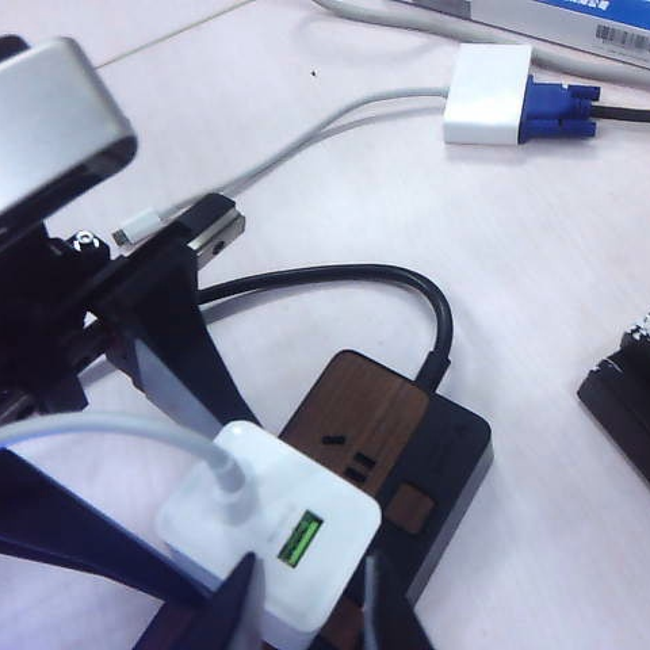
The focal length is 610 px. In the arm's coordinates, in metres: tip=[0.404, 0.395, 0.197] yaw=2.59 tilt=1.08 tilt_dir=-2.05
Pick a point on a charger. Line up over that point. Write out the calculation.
Charger: at (271, 543)
Spot straight below the gripper: (408, 636)
Offset right in the image ≈ -0.025 m
Offset up in the image ≈ 0.014 m
Image right, in the arm's axes = (cos(yaw), sin(yaw)) = (cos(2.59), sin(2.59)) = (-0.852, 0.524)
Image up, in the arm's axes = (-sin(yaw), cos(yaw)) = (-0.524, -0.852)
Move = offset right × image right + offset up × image up = -0.025 × (-0.852, 0.524) + 0.014 × (-0.524, -0.852) = (0.014, -0.025) m
New position = tip + move = (0.404, 0.395) + (0.014, -0.025) = (0.418, 0.370) m
Length of the move = √(0.014² + (-0.025)²) = 0.029 m
Lined up to begin with (within 0.02 m)? 0.029 ≥ 0.02, so no
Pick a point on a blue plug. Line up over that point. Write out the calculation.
Blue plug: at (553, 110)
Spot straight below the gripper: (408, 636)
Offset right in the image ≈ 0.079 m
Offset up in the image ≈ 0.238 m
Image right, in the arm's axes = (cos(yaw), sin(yaw)) = (cos(2.59), sin(2.59)) = (-0.852, 0.524)
Image up, in the arm's axes = (-sin(yaw), cos(yaw)) = (-0.524, -0.852)
Move = offset right × image right + offset up × image up = 0.079 × (-0.852, 0.524) + 0.238 × (-0.524, -0.852) = (-0.192, -0.161) m
New position = tip + move = (0.404, 0.395) + (-0.192, -0.161) = (0.212, 0.234) m
Length of the move = √((-0.192)² + (-0.161)²) = 0.251 m
Lined up to begin with (within 0.02 m)? 0.251 ≥ 0.02, so no
